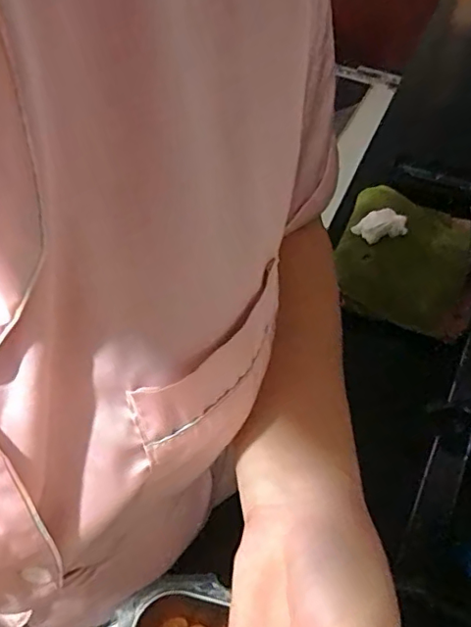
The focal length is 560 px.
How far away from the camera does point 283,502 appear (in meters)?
0.238

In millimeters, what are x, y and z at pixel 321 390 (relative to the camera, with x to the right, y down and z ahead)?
(45, 40, 286)

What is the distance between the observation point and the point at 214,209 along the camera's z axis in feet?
0.653

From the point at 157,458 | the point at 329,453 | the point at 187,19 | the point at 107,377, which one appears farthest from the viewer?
the point at 329,453

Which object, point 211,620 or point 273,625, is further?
point 211,620

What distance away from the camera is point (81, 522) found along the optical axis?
0.232 metres

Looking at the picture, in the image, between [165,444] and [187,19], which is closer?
[187,19]

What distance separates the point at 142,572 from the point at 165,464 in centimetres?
19.0

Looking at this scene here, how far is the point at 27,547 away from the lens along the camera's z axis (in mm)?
215

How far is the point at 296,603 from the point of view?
21.0 centimetres

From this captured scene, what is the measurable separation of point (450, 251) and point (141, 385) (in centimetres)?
46.6

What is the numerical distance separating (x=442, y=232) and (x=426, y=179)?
111mm

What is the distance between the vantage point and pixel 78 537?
0.235 metres

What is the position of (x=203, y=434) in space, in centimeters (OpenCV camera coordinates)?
(-1.3, 5.1, 23.2)

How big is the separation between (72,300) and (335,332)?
182 mm

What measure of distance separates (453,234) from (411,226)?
4.5 cm

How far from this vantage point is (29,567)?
0.766ft

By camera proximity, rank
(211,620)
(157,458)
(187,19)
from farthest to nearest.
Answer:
1. (211,620)
2. (157,458)
3. (187,19)

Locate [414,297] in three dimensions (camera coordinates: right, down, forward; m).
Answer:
(0.190, -0.016, 0.584)

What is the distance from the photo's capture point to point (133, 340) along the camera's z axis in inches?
8.00

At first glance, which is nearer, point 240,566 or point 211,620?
point 240,566

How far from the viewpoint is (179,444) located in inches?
8.93
